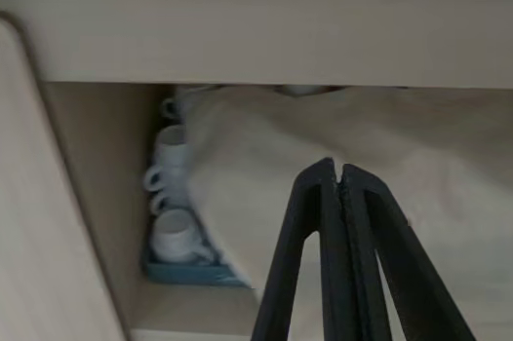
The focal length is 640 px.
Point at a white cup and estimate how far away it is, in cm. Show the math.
Location: (177, 240)
Edge pixels: (183, 209), (183, 263)
Size in the image = 263 - 209 = 54 px
True size ≈ 7.5 cm
Depth = focal length · true size / size in the image = 640 · 7.5 / 54 = 88.9 cm
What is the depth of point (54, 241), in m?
0.721
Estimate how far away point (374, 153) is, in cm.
79.9
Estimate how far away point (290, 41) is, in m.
0.537
